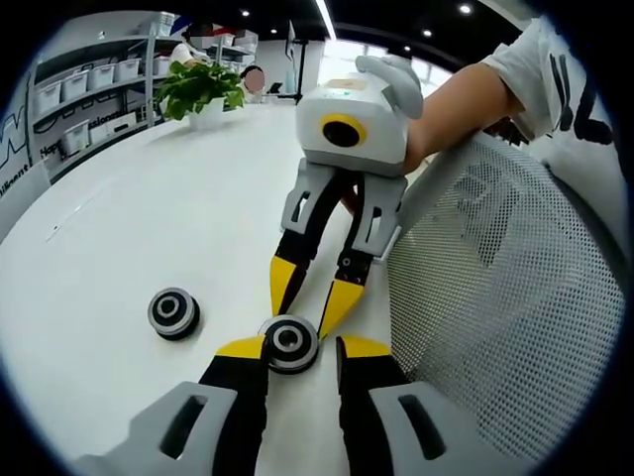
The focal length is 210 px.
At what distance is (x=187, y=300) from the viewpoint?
0.134 metres

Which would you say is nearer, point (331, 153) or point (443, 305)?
point (331, 153)

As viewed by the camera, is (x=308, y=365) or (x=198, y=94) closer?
(x=308, y=365)

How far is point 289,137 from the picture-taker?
58.2 cm

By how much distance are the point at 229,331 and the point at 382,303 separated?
0.444ft

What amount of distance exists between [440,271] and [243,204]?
25.5cm

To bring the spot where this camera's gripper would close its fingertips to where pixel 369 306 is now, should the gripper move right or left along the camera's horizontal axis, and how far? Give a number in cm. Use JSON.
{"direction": "right", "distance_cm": 4.7}

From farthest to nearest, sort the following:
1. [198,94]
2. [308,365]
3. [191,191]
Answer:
1. [198,94]
2. [191,191]
3. [308,365]

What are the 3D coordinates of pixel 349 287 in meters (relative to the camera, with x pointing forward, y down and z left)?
(0.135, 0.030, -0.024)

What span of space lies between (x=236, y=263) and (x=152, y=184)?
27.8cm

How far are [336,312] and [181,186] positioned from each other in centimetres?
31.9

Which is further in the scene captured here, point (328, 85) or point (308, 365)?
point (308, 365)

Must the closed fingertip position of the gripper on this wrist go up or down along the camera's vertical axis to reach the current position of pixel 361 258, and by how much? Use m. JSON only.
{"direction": "up", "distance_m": 0.047}

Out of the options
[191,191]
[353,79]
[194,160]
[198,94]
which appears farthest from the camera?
[198,94]

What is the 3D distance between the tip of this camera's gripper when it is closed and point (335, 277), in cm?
4.3

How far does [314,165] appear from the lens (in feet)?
0.529

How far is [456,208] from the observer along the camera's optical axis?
7.70 inches

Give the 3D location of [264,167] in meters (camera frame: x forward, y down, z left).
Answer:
(0.380, -0.144, 0.093)

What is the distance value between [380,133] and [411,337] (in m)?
0.181

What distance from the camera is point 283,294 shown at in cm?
14.8

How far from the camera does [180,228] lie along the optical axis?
0.725 feet

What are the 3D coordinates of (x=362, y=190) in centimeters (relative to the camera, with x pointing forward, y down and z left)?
(14.9, -3.8, -3.7)

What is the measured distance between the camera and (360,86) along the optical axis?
3.69 inches

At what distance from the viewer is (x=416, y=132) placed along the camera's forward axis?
167mm

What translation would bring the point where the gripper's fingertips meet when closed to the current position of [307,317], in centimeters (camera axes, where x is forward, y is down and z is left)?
(4.7, 0.3, 0.7)

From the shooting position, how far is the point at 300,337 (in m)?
0.128

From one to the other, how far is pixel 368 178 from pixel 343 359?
11.9 centimetres
